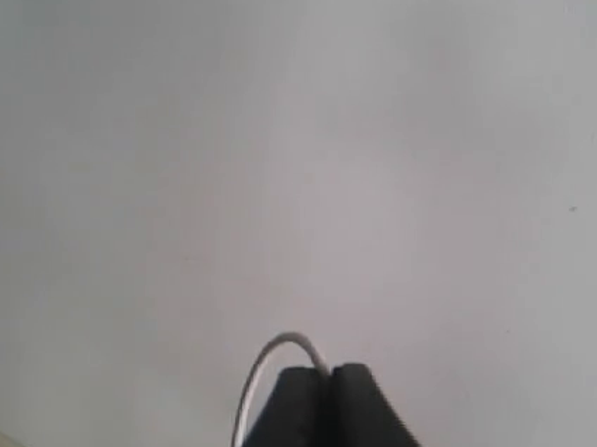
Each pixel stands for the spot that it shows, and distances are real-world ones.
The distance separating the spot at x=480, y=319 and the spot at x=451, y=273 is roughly 43 millimeters.
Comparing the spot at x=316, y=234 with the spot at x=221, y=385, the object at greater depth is the spot at x=221, y=385.
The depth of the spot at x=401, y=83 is 508 millimeters.
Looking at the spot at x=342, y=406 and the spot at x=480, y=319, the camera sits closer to the spot at x=342, y=406.
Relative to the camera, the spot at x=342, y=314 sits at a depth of 600 millimeters.
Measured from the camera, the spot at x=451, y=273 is 539 millimeters away.
